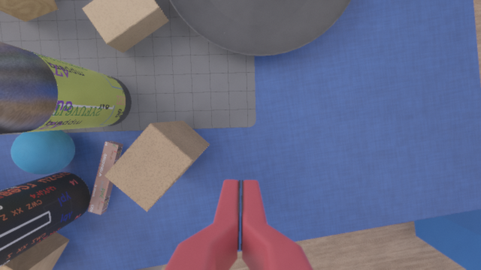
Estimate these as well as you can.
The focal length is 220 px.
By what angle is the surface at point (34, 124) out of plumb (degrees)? 0°
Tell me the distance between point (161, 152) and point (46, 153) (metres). 0.159 m
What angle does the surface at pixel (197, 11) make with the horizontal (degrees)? 23°
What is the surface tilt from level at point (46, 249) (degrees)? 90°
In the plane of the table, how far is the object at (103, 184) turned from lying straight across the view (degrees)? 73°
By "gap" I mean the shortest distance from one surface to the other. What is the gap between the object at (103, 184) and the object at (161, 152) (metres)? 0.042 m
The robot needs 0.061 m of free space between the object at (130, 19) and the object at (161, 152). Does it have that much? yes
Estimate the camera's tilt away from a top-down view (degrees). 5°
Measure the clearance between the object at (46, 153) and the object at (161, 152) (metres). 0.090 m
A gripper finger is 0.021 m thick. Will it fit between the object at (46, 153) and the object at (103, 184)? yes
